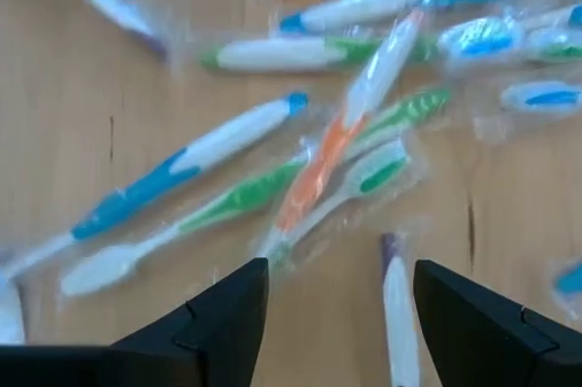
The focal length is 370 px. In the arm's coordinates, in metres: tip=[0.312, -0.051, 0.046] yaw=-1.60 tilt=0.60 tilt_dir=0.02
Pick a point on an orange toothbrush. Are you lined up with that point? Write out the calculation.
Orange toothbrush: pixel (330, 161)
Spot straight below the gripper: (334, 285)
Error right in the picture ≈ -0.001 m
Error up in the picture ≈ 0.051 m
Picture right, in the arm's axes = (cos(yaw), sin(yaw)) = (cos(-1.60), sin(-1.60)) = (-0.029, -1.000)
Picture up, in the arm's axes = (-sin(yaw), cos(yaw)) = (1.000, -0.029)
Move = error right × picture right + error up × picture up = -0.001 × (-0.029, -1.000) + 0.051 × (1.000, -0.029) = (0.051, 0.000) m
Goal = tip + move = (0.312, -0.051) + (0.051, 0.000) = (0.363, -0.051) m
Distance to move = √(0.051² + 0.000²) = 0.051 m
Lined up (within 0.02 m)? 0.051 ≥ 0.02, so no
